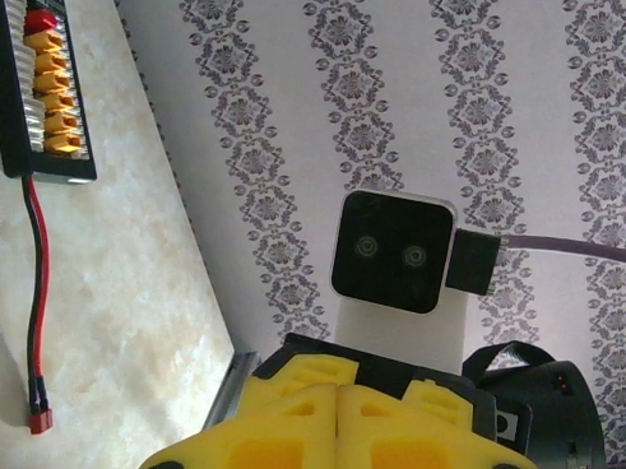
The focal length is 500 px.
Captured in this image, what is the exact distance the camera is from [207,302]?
0.560 metres

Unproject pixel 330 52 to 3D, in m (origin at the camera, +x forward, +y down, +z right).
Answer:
(0.551, -0.201, 0.020)

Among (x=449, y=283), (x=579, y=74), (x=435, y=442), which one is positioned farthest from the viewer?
(x=579, y=74)

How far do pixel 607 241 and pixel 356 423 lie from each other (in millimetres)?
623

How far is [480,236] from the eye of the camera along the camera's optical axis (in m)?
0.180

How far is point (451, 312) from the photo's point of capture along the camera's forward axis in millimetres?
186

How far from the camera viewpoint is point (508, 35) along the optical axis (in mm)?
525

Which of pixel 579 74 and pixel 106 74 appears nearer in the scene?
pixel 106 74

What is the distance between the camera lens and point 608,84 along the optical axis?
1.738ft

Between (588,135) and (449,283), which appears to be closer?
(449,283)

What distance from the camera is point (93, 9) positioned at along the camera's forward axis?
44.3 cm

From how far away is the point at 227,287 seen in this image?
0.658 meters

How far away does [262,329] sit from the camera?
67.5 centimetres

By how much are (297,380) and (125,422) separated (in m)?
0.286

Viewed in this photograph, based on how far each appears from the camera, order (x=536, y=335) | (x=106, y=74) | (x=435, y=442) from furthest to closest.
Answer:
(x=536, y=335)
(x=106, y=74)
(x=435, y=442)

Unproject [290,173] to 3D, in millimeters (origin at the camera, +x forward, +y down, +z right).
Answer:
(601, -72, -27)

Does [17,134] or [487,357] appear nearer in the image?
[487,357]

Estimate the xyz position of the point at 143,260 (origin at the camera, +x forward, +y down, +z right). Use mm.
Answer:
(447, 23, -149)

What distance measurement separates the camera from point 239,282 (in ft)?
2.146

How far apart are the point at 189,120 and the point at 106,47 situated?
147 mm

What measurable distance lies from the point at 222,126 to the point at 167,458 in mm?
555

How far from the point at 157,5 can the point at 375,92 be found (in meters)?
0.258

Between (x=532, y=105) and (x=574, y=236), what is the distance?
0.554 ft
